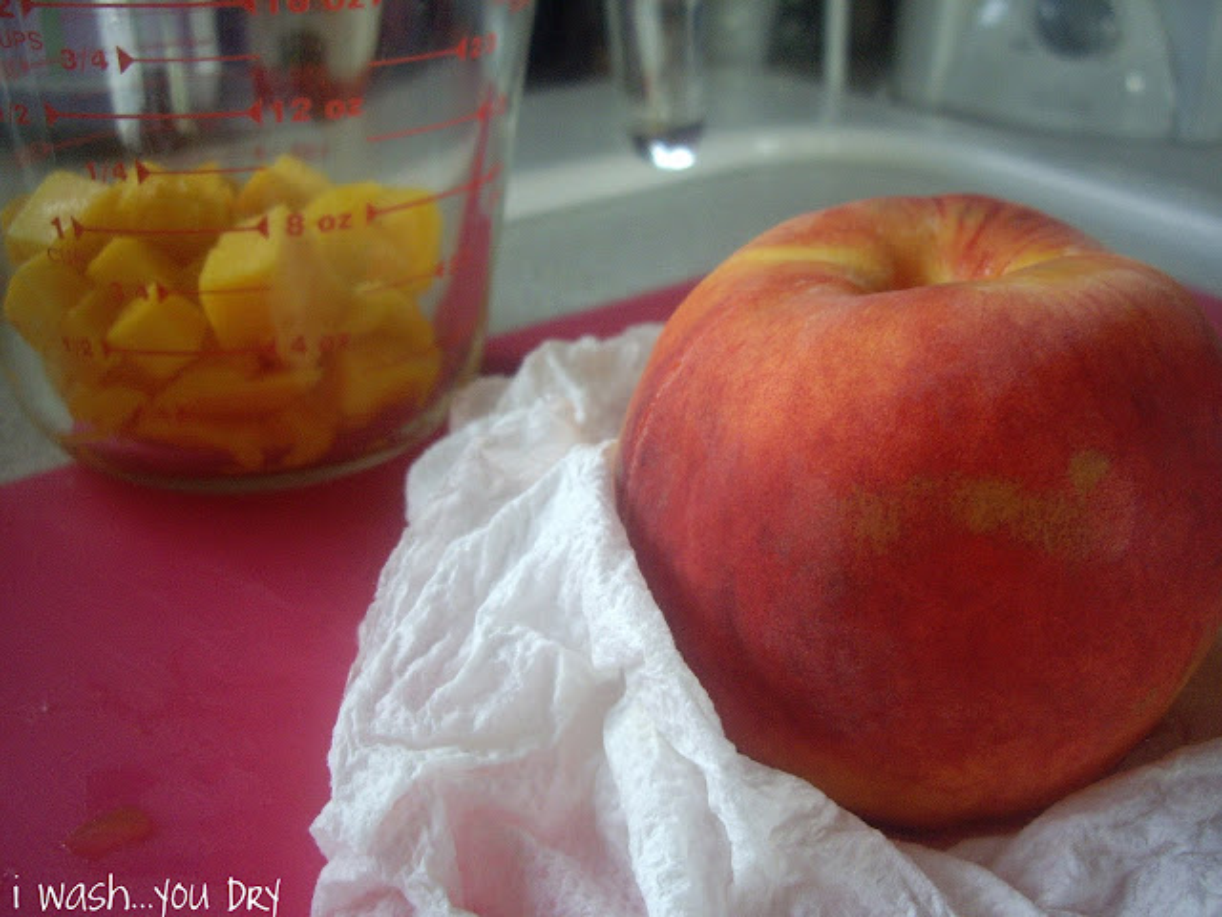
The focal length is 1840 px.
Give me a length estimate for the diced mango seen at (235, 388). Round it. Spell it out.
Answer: three centimetres
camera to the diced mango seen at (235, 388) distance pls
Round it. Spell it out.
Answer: thirty-three centimetres
